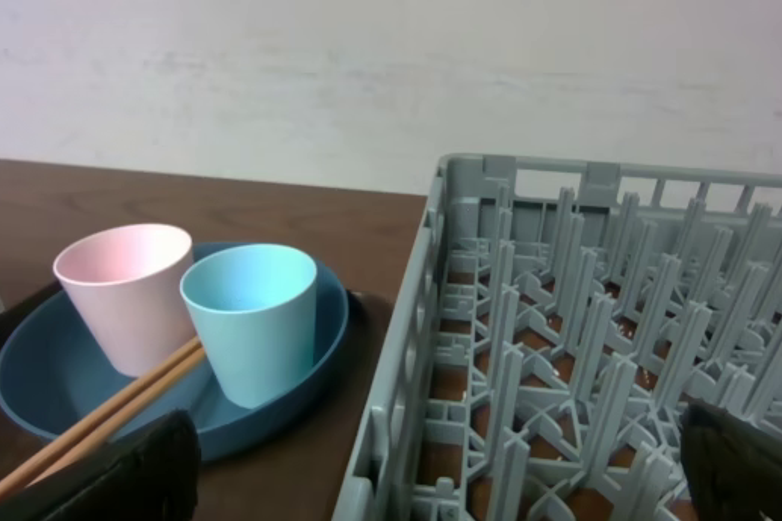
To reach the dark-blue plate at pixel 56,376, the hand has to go left.
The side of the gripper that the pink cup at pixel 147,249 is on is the left.
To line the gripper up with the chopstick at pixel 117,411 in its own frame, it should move 15.7 cm left and 9.4 cm down.
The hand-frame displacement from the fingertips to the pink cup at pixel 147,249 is 19.2 cm left, 5.2 cm down and 23.2 cm forward.
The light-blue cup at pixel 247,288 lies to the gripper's left.
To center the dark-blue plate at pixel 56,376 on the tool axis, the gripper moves 23.5 cm left and 11.6 cm down.
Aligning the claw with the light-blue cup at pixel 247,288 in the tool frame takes 11.8 cm left and 7.0 cm down.
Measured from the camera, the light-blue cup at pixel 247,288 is 31.5 cm away.
